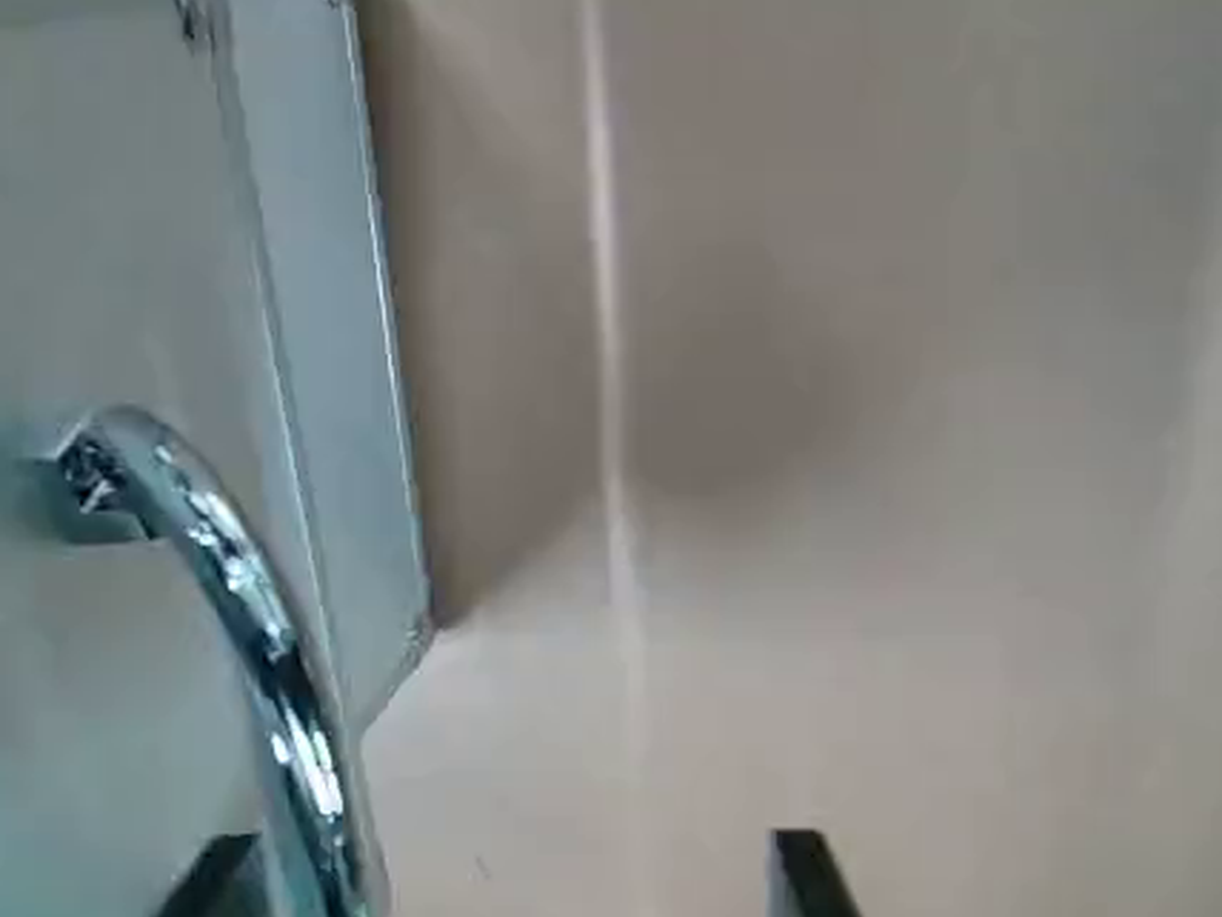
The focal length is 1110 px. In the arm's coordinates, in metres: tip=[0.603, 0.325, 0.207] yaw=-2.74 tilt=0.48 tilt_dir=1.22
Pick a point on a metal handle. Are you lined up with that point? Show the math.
Metal handle: pixel (135, 481)
Where the gripper would land: (786, 368)
Error right in the picture ≈ -0.081 m
Error up in the picture ≈ 0.034 m, ignoring height (the point only appears below the landing spot because of the viewpoint)
Picture right, in the arm's axes = (cos(yaw), sin(yaw)) = (cos(-2.74), sin(-2.74)) = (-0.920, -0.391)
Picture up, in the arm's axes = (-sin(yaw), cos(yaw)) = (0.391, -0.920)
Move = error right × picture right + error up × picture up = -0.081 × (-0.920, -0.391) + 0.034 × (0.391, -0.920) = (0.088, 0.000) m
New position = tip + move = (0.603, 0.325) + (0.088, 0.000) = (0.691, 0.325) m
Length of the move = √(0.088² + 0.000²) = 0.088 m
Lined up (within 0.02 m)? 0.088 ≥ 0.02, so no
